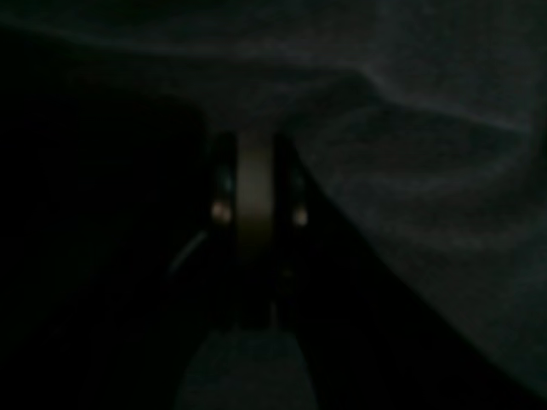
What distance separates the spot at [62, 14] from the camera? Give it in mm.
It's about 112 mm away.
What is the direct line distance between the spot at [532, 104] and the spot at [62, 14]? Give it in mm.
I'd say 127 mm.
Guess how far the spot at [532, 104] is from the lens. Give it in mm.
The camera is 129 mm from the spot at [532, 104].
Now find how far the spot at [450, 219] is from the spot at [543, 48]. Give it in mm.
About 52 mm.
